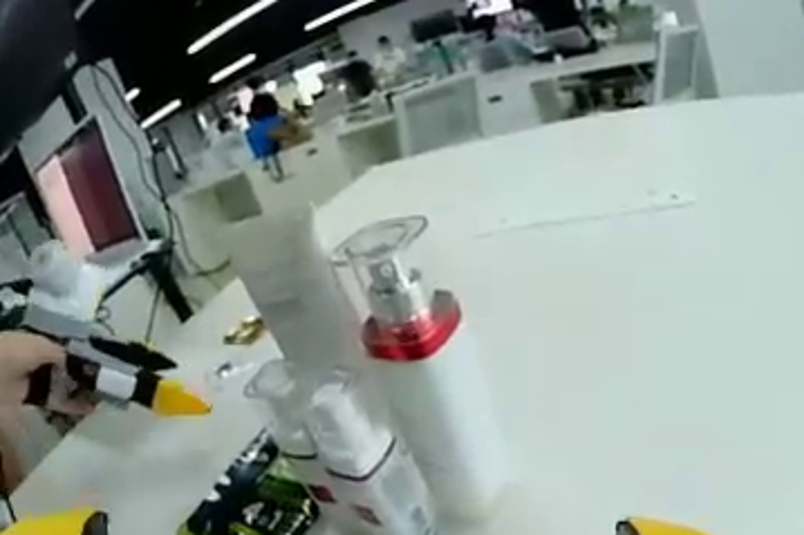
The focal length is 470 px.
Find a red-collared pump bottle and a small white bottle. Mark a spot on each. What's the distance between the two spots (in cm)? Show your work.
Red-collared pump bottle: pixel (424, 365), depth: about 19.0 cm
Small white bottle: pixel (379, 489), depth: about 20.1 cm
Offset across the image: about 6.1 cm
Depth offset = 20.1 - 19.0 = 1.1 cm
Total distance = sqrt(offset across the image^2 + depth offset^2) = sqrt(6.1^2 + 1.1^2) = 6.2 cm
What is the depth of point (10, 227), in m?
4.047
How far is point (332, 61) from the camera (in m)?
4.965
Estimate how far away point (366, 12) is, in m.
4.653
